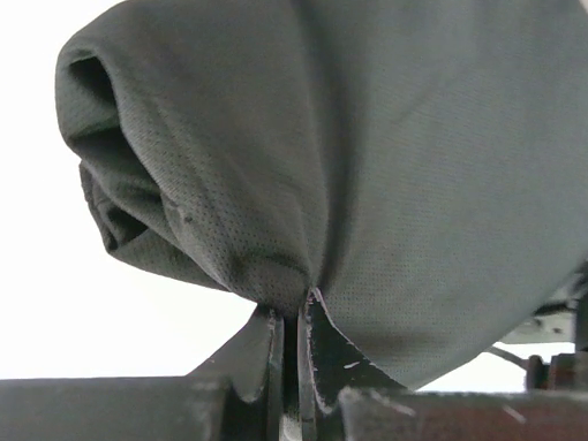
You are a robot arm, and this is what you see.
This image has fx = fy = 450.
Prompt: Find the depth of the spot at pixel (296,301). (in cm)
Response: about 12.1 centimetres

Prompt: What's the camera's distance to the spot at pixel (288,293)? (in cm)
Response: about 12.1 centimetres

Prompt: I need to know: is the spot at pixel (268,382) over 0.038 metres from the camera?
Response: yes

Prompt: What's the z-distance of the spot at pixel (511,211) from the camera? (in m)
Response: about 0.231 metres

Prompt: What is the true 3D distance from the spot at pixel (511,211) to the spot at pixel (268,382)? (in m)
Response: about 0.198 metres

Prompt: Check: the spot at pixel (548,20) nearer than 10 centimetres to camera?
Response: no

